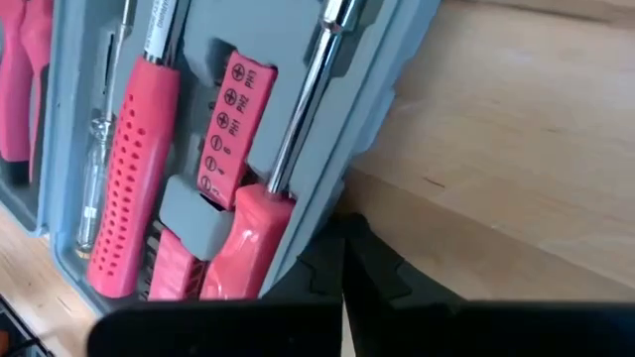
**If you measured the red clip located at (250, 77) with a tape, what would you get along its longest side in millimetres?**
Approximately 43mm

